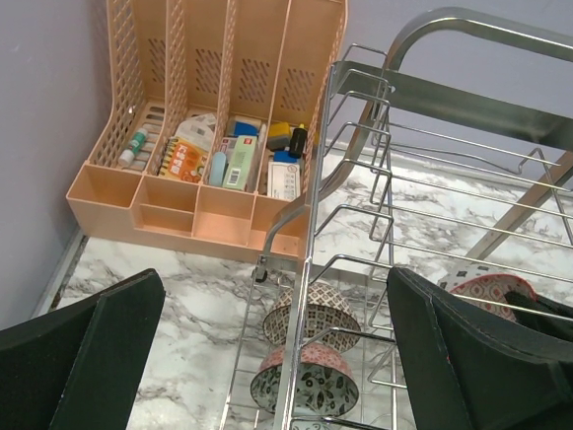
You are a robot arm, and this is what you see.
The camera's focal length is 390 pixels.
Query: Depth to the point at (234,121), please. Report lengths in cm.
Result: Roughly 74.9 centimetres from the viewpoint.
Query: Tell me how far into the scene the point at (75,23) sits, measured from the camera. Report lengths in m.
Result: Roughly 0.519 metres.
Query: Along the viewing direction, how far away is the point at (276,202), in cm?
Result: About 56.7 centimetres from the camera.
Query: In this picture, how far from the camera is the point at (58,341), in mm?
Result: Its depth is about 86 millimetres.
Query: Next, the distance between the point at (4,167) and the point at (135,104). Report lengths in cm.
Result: Approximately 30.3 centimetres.
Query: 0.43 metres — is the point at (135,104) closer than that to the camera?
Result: no
